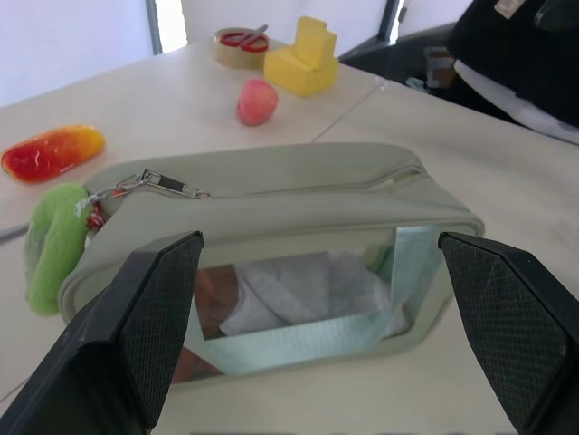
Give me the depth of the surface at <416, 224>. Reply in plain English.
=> Measured from the camera, the surface at <416, 224> is 20.7 cm away.
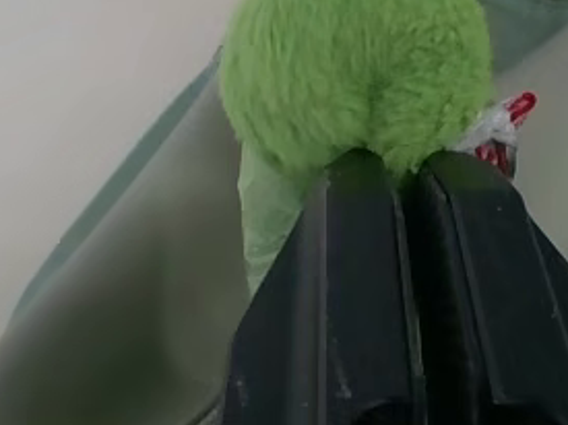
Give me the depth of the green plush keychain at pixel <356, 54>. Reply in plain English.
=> Measured from the camera, the green plush keychain at pixel <356, 54> is 9.2 cm away.
